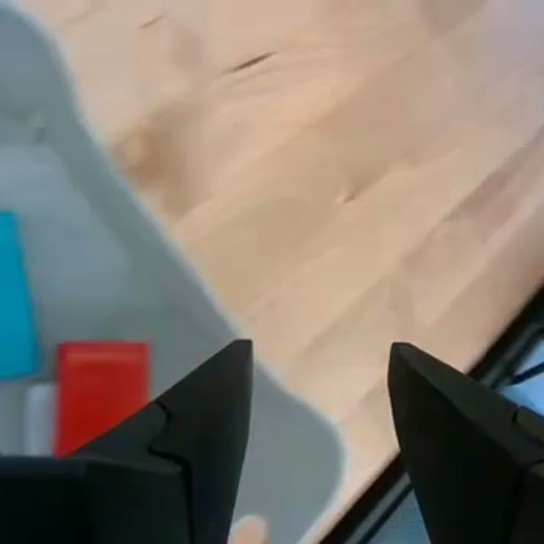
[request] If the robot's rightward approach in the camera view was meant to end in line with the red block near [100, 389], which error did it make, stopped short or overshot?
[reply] Overshot.
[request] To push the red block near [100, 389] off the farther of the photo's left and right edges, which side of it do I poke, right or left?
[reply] Left.
